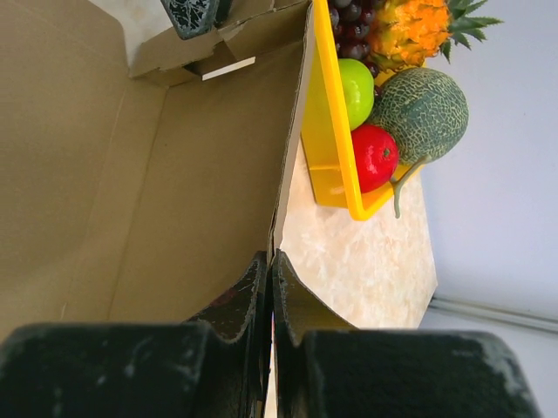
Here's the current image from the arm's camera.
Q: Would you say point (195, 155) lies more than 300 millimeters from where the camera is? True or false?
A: False.
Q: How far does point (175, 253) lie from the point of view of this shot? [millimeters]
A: Around 195 millimeters.
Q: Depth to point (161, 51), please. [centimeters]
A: Around 21.2 centimeters.
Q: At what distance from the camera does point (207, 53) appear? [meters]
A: Around 0.188 meters.
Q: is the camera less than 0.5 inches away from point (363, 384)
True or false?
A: False.
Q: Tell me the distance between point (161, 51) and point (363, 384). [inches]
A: Around 9.1 inches.
